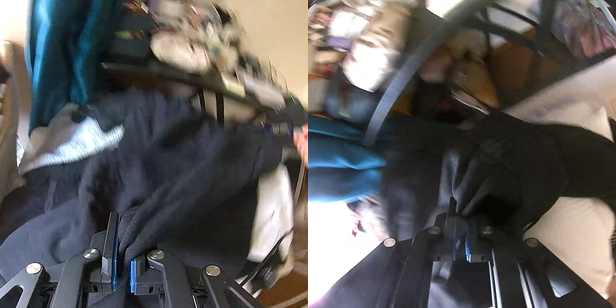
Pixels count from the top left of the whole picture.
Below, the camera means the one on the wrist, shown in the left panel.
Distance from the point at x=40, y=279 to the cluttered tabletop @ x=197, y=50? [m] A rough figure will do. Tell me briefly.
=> Looks like 0.63 m.
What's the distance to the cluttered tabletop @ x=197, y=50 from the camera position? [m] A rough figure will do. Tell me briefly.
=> Around 0.51 m.
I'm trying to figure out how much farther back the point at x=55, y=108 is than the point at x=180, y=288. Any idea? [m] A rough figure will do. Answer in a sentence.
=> The point at x=55, y=108 is 0.36 m farther back.
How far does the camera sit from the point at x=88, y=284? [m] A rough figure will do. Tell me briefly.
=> Estimated at 0.06 m.
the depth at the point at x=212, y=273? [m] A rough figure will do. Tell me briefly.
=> Roughly 0.06 m.
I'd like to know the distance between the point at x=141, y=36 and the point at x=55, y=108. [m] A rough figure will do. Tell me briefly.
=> Around 0.37 m.
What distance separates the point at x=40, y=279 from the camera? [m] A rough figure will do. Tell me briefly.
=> 0.05 m from the camera.
